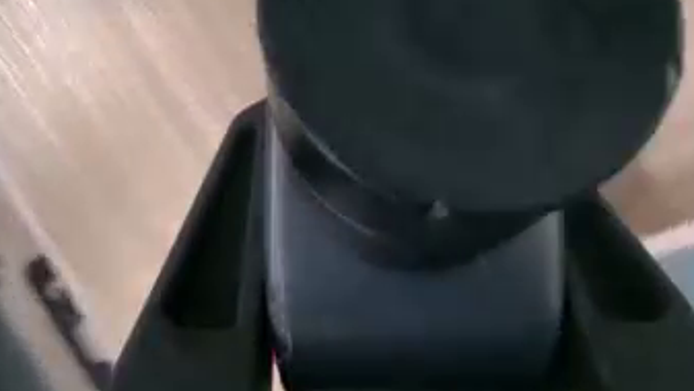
Give me the range from the camera to pixel (66, 108). [cm] No need to be exact. Reply in plain English.
=> 41 cm.
Along the viewing direction, how far away is pixel (435, 375) (cm)? No need to be exact. Reply in plain English.
=> The camera is 8 cm from pixel (435, 375).
Quick one: depth of pixel (159, 247) (cm)? No need to be exact. Reply in plain English.
=> About 41 cm.
How far off is pixel (386, 367) from whoever took this picture (cm)? No need to be exact. Reply in plain English.
=> Around 8 cm.
Pixel (587, 340) is how far from the camera (cm)? No need to be exact. Reply in plain English.
=> Its depth is about 8 cm.
Range to pixel (97, 114) (cm)? No need to be exact. Reply in plain English.
=> 41 cm.
